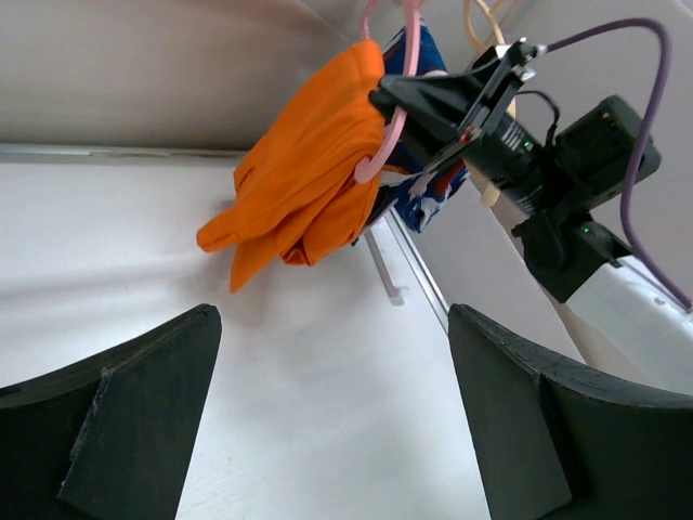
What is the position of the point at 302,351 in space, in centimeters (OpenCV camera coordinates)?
(-6.9, 12.6, 62.4)

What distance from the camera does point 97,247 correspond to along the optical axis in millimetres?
556

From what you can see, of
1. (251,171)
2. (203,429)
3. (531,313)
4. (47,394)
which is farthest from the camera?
(531,313)

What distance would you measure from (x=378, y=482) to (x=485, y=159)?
0.444m

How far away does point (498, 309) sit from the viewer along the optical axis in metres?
0.814

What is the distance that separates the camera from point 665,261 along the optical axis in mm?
642

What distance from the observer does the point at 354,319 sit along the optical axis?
70.5 cm

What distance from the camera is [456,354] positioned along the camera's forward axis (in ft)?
0.466

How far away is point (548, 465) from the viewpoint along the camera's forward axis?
7.6 centimetres

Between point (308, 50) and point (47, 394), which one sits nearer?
point (47, 394)

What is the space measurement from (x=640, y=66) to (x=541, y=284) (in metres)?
0.487

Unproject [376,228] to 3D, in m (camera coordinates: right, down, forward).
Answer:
(0.053, -0.076, 0.846)

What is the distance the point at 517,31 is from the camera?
81.4 cm

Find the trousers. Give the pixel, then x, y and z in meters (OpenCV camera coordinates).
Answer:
(309, 174), at (-0.043, -0.098, 0.455)

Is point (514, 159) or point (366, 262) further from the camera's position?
point (366, 262)

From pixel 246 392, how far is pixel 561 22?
0.812 metres

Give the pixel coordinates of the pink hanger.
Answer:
(392, 134)

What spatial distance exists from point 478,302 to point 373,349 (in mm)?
270

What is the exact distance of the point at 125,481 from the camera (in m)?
0.087
